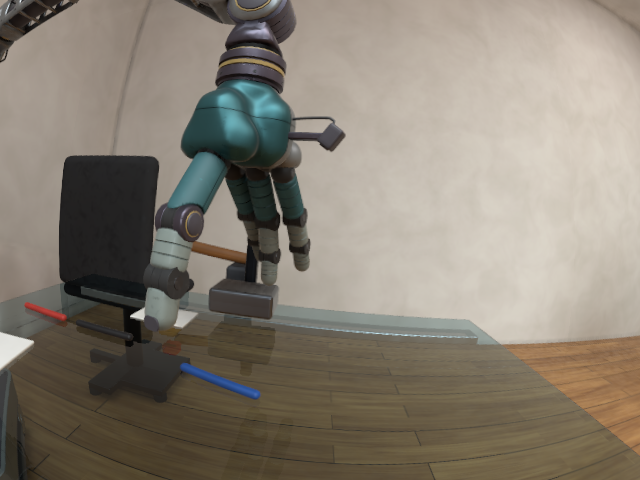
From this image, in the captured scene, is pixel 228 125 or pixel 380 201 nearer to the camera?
pixel 228 125

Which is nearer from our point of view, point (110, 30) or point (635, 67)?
point (110, 30)

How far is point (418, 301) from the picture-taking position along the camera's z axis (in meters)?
2.501

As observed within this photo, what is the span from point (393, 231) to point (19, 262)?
269.4 centimetres

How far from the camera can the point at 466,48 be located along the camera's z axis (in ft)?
7.547

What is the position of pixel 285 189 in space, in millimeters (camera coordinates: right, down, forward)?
(-43, -63, 401)

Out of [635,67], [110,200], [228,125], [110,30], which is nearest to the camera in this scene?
[228,125]

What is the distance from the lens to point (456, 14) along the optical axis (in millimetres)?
2267

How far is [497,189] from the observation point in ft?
7.925

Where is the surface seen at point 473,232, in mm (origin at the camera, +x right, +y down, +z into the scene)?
(1254, -61, 2449)

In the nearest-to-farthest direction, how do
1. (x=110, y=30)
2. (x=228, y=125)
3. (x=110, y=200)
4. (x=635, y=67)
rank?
(x=228, y=125), (x=110, y=200), (x=110, y=30), (x=635, y=67)

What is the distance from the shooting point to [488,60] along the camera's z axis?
2308 millimetres

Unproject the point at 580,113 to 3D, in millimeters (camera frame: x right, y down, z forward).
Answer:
(2610, -1268, 2337)

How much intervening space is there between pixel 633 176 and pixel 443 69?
260.0cm

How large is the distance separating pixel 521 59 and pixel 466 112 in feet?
3.043

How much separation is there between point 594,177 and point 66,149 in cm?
463.7

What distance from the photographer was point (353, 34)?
7.545ft

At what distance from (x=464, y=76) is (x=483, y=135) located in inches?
21.15

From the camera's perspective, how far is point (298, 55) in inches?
91.33

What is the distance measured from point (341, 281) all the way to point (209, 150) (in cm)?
224.0

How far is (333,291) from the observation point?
249.2 cm

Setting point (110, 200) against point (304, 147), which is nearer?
point (110, 200)

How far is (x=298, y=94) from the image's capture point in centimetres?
235.2
